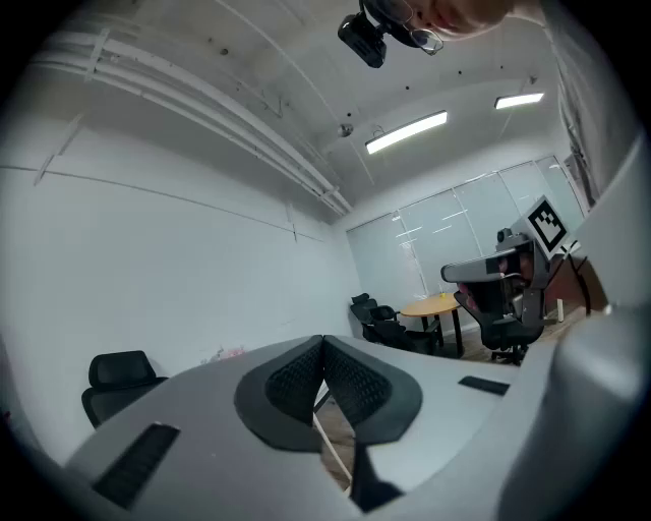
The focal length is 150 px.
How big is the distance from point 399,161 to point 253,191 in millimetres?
2750

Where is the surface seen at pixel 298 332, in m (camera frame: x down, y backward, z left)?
(0.695, -1.387, 0.237)

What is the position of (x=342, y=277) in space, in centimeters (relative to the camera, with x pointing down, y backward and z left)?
(29.4, -260.9, -32.9)

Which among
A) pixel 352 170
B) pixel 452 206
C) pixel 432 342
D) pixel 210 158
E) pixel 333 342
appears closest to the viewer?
pixel 333 342

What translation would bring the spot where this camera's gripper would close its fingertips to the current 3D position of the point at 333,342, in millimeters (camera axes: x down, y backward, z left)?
(1, 16, 1)

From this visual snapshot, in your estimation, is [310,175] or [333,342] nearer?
[333,342]

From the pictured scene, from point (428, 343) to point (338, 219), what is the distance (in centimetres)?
257.3

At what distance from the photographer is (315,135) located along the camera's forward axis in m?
2.188

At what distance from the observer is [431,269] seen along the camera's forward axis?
211.4 centimetres

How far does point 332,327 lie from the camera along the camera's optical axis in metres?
1.893

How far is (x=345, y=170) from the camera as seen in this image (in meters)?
2.994

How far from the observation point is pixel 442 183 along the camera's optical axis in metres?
2.090

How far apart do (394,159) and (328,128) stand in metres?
1.425

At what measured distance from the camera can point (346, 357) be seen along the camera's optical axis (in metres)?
0.077

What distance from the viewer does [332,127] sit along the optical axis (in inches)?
81.25

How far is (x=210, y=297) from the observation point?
81.7 cm

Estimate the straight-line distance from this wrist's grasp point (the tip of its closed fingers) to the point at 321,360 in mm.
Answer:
24

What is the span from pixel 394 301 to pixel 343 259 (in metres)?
1.163

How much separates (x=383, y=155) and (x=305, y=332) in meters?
3.437

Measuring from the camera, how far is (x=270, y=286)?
4.211 ft

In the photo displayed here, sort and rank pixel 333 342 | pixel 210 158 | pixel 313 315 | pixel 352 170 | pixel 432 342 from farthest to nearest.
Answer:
1. pixel 352 170
2. pixel 313 315
3. pixel 432 342
4. pixel 210 158
5. pixel 333 342

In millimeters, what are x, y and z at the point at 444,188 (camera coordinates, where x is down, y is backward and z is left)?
(-1221, -2073, -2057)

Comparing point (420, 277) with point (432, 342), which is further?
point (420, 277)

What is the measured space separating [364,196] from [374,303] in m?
2.017

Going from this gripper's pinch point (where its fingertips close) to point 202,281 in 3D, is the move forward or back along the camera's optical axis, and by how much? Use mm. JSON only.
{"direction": "forward", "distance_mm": 694}

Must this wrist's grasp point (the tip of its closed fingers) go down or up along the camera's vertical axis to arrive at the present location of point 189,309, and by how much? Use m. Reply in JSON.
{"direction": "down", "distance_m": 0.228}

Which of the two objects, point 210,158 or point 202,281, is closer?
point 202,281
